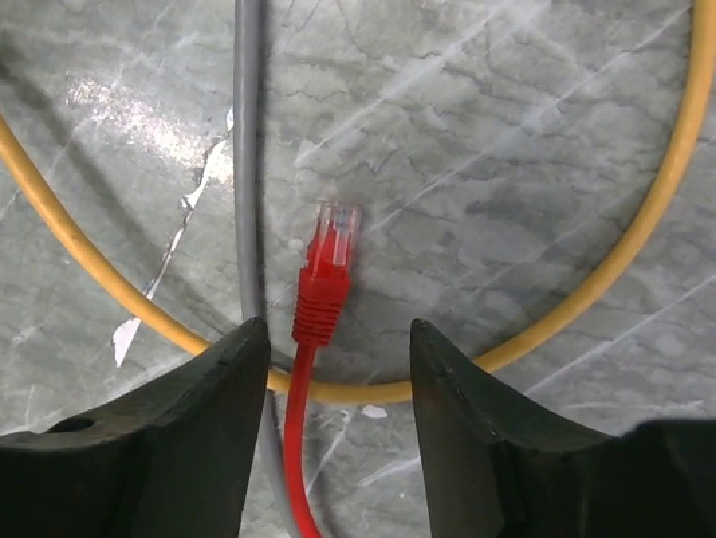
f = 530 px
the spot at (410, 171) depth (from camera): 15 cm
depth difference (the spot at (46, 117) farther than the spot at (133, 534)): 9 cm
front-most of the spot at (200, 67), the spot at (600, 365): the spot at (200, 67)
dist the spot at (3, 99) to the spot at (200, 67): 6 cm
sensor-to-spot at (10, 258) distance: 17 cm
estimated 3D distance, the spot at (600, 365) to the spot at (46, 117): 19 cm
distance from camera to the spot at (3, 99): 15 cm
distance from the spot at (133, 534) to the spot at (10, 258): 14 cm
